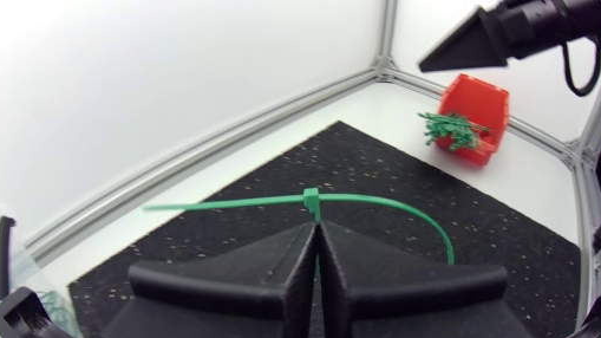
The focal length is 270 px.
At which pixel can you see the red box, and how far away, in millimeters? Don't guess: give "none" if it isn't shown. (476,111), 561 mm
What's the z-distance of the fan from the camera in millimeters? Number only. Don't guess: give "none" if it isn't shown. none
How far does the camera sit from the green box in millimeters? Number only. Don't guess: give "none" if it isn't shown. none
